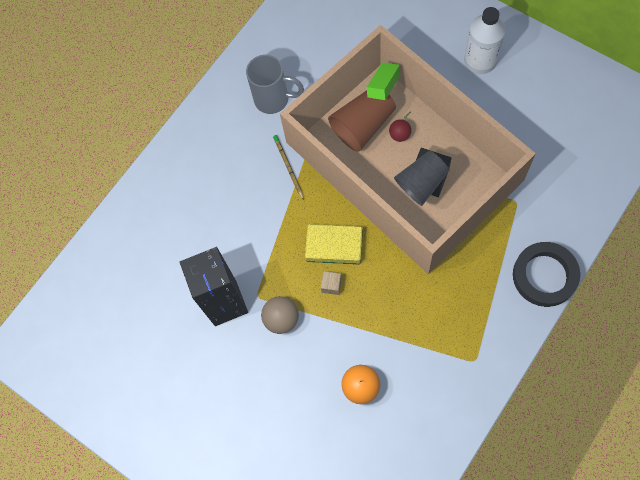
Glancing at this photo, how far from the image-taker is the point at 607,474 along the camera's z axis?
195.1cm

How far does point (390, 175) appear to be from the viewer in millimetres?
1563

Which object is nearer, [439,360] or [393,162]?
[439,360]

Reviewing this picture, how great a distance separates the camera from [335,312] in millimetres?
1485

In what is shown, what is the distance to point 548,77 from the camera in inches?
63.56

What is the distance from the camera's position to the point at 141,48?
2.423 metres

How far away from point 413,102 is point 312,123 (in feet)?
0.666

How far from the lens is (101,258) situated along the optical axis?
1548 millimetres

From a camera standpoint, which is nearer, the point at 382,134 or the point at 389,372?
the point at 389,372

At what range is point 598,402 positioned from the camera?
2.007 metres

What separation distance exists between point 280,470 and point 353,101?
68.0cm

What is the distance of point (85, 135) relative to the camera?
233.9 centimetres

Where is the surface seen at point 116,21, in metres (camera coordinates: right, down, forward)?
(-0.610, -0.655, 2.459)

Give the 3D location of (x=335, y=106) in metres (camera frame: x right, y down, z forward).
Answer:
(0.031, -0.263, 1.619)

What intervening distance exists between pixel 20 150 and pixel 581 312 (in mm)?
1598

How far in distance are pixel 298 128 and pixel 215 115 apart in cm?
23.5
